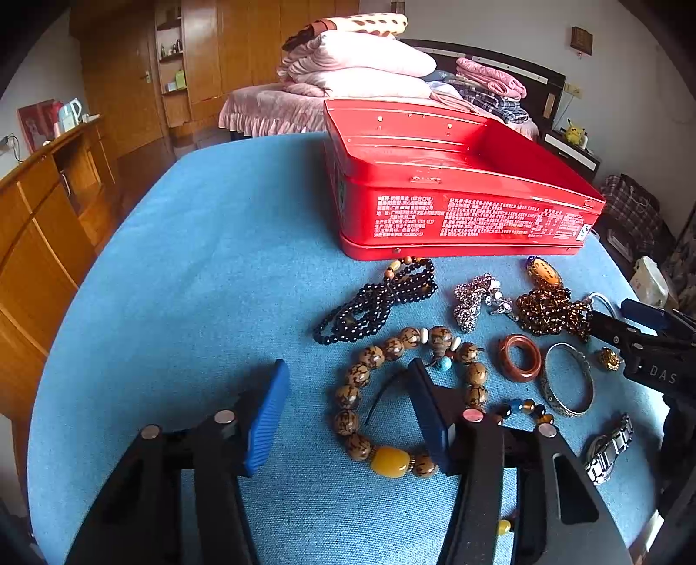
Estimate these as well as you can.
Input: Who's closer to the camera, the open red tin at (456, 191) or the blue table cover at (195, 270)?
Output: The open red tin is closer.
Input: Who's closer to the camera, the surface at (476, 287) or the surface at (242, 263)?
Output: The surface at (476, 287) is closer.
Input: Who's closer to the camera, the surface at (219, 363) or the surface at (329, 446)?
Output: The surface at (329, 446) is closer.
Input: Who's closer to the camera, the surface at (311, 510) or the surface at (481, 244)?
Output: The surface at (311, 510) is closer.
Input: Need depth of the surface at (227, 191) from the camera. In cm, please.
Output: I'd estimate 23.7 centimeters.
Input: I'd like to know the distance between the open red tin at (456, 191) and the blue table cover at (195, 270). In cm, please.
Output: Roughly 17.7 centimeters.
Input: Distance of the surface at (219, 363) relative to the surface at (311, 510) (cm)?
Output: I'd say 8.4 centimeters.
